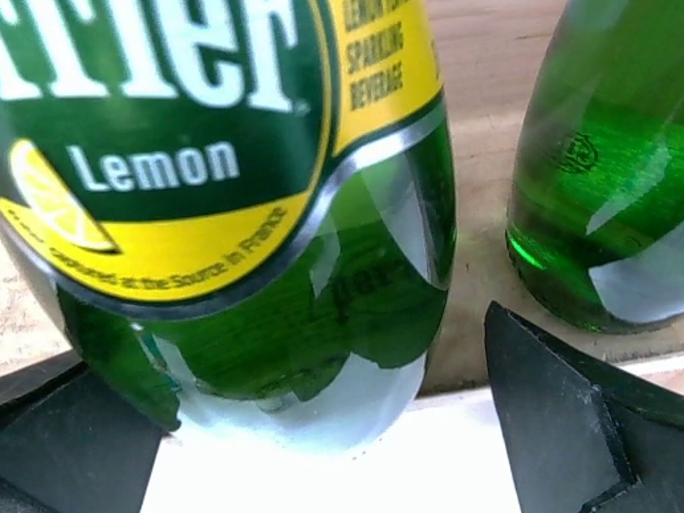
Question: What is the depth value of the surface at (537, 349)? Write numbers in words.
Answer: eleven centimetres

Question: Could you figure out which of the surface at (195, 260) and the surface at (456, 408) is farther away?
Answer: the surface at (456, 408)

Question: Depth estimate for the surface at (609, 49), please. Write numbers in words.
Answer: ten centimetres

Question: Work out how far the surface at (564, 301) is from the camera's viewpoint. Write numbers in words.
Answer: fourteen centimetres

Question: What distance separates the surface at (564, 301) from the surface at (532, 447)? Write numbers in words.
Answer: five centimetres

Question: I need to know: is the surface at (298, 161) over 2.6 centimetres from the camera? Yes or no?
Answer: yes

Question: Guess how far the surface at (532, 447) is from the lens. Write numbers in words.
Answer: eleven centimetres

